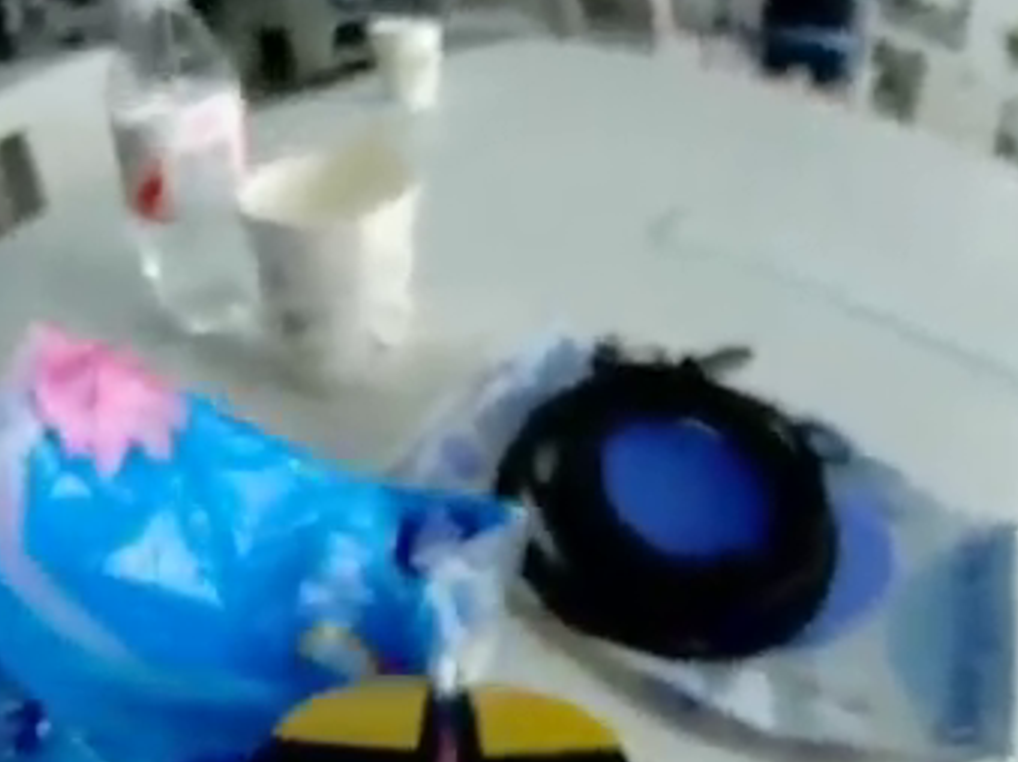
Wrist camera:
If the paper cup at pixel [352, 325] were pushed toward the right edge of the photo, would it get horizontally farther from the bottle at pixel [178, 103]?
yes
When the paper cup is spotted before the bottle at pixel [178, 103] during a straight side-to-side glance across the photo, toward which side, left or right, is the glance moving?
left
